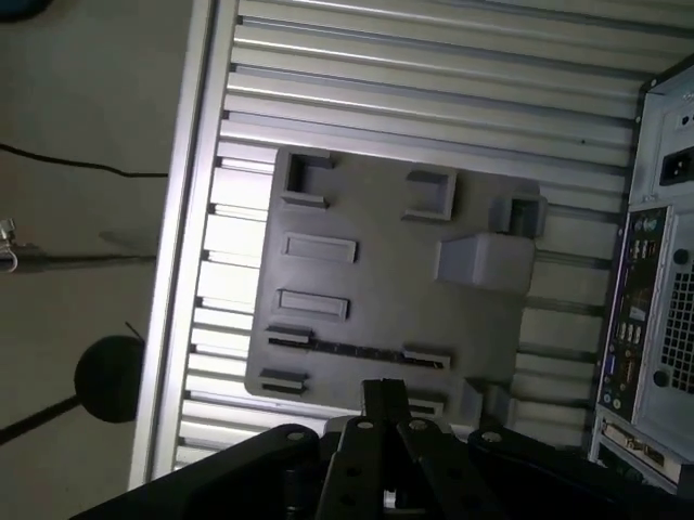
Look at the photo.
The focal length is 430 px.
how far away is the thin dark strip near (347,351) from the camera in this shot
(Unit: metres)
0.344 metres
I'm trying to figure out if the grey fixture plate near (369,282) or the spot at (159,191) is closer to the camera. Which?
The grey fixture plate near (369,282)
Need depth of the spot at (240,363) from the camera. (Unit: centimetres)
35.8 centimetres
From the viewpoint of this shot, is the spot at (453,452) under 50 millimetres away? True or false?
False
